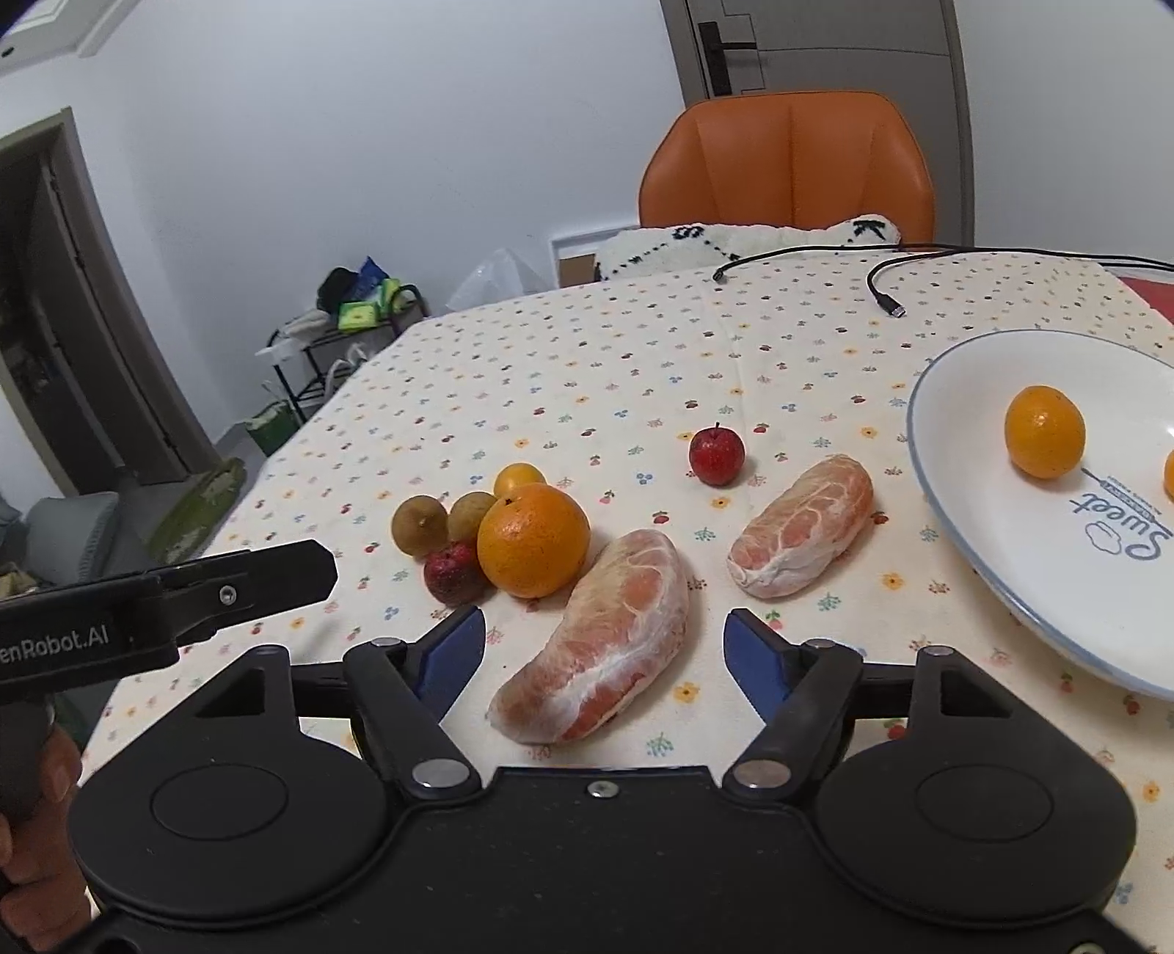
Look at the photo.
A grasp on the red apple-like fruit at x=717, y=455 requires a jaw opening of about 0.025 metres.
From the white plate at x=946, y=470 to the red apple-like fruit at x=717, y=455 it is 0.095 metres.
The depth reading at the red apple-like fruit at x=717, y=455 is 0.227 metres.
